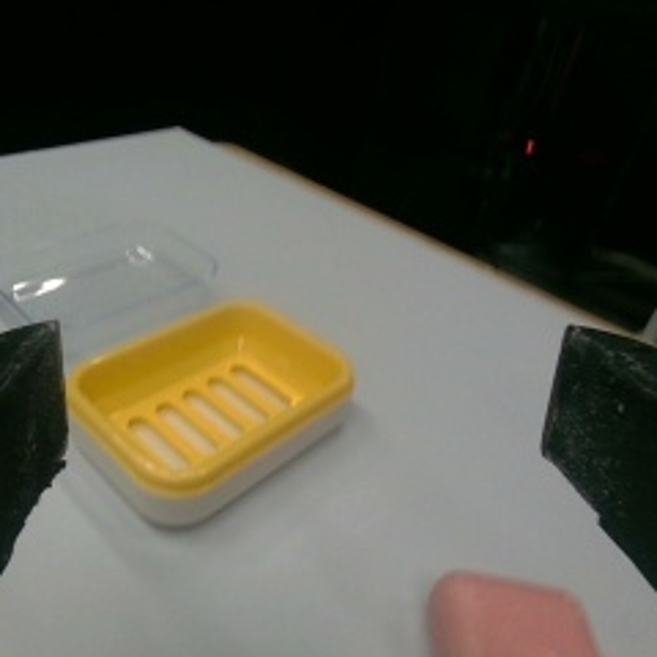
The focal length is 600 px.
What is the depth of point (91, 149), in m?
0.616
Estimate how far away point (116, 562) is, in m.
0.241
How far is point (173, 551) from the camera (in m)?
0.249
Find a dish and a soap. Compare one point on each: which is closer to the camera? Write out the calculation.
Dish: pixel (209, 403), depth ≈ 31.2 cm
Soap: pixel (507, 617), depth ≈ 20.6 cm
Comparison: 20.6 < 31.2
Closer: soap
